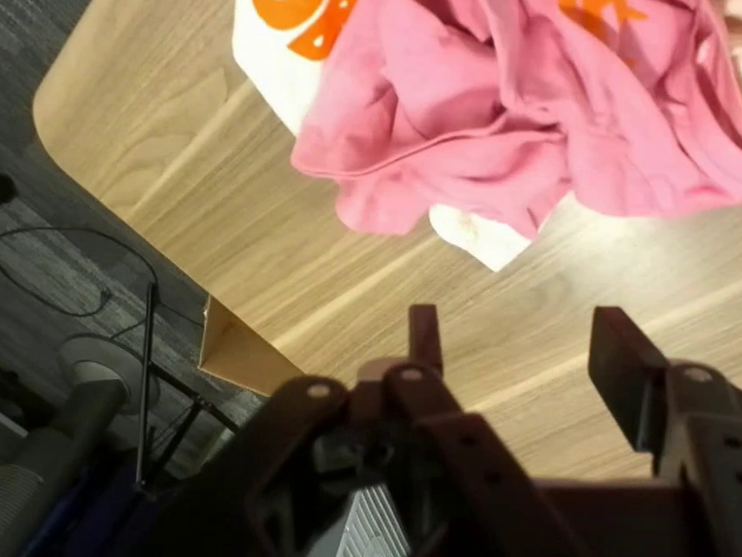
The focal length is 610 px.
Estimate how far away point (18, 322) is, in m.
1.940
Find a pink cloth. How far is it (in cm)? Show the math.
Position in the image: (487, 109)
Endpoints: (316, 96), (741, 96)
Apparent size = 741 - 316 = 425 px
Actual size ~ 22.1 cm
Depth = focal length * actual size / apparent size = 610 * 22.1 / 425 = 31.7 cm
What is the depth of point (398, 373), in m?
0.125
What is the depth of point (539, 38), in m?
0.298
